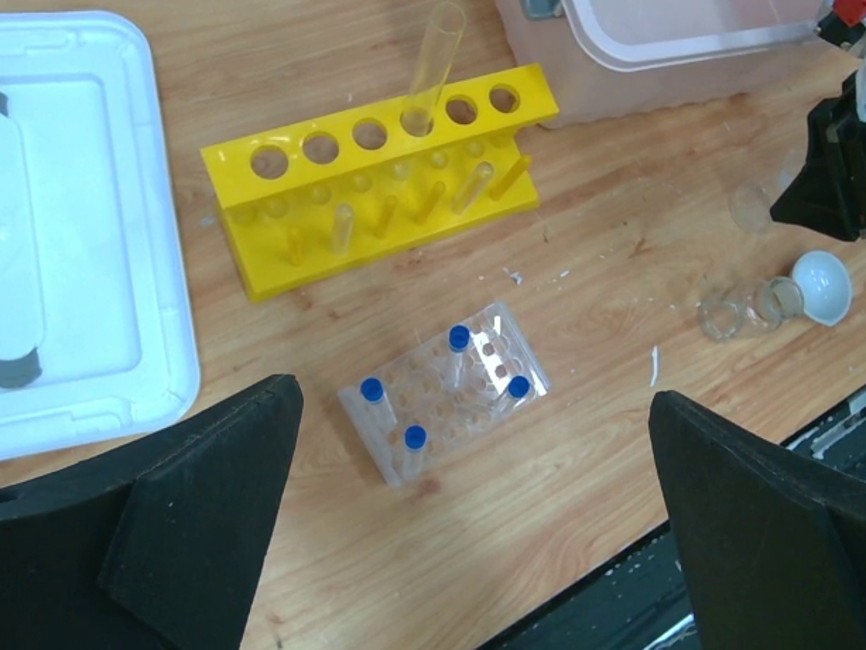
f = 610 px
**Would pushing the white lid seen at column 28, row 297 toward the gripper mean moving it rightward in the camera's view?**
Yes

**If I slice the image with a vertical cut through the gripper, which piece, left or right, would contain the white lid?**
Left

